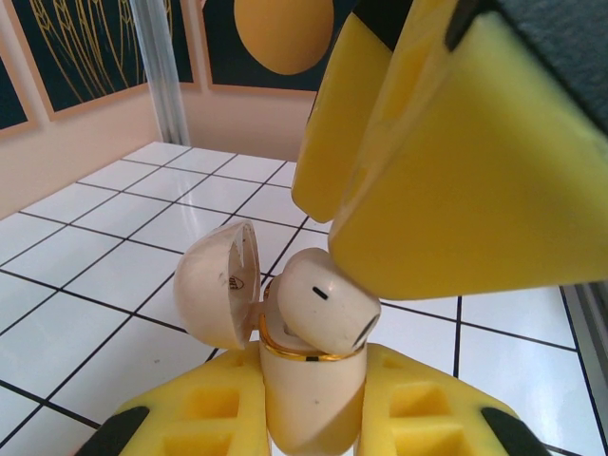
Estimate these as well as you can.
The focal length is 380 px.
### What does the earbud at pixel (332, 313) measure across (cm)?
1.3 cm

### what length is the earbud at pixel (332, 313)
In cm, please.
1.9 cm

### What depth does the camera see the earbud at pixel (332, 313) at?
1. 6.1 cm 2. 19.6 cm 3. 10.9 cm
1.

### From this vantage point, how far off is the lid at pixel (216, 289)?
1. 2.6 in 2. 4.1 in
1.

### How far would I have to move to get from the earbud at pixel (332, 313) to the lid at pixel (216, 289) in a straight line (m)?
0.021 m

